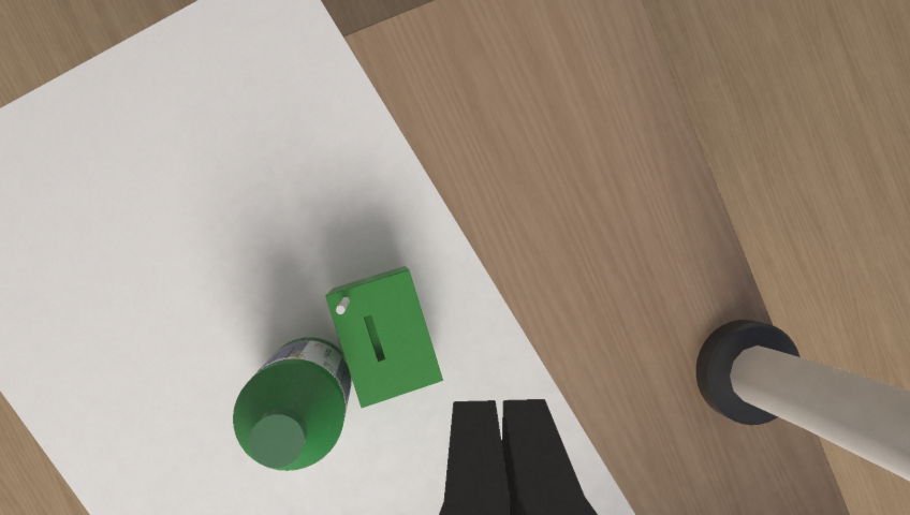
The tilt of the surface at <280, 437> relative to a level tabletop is 0 deg.
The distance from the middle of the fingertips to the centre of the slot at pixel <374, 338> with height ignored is 4.0 cm.
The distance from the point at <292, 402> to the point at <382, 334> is 8.3 cm.
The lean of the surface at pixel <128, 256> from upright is 90 deg.
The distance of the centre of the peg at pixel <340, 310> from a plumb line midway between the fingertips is 4.7 cm.
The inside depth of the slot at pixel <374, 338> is 1.0 cm.
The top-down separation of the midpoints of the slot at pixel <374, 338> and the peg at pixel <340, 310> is 3.3 cm.
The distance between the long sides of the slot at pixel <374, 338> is 0.6 cm.
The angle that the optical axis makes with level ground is 82 deg.
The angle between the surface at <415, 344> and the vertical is 90 deg.
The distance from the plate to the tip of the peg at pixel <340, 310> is 5.3 cm.
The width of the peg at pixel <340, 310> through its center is 0.5 cm.
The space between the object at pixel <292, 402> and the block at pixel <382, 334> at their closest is 0.6 cm.
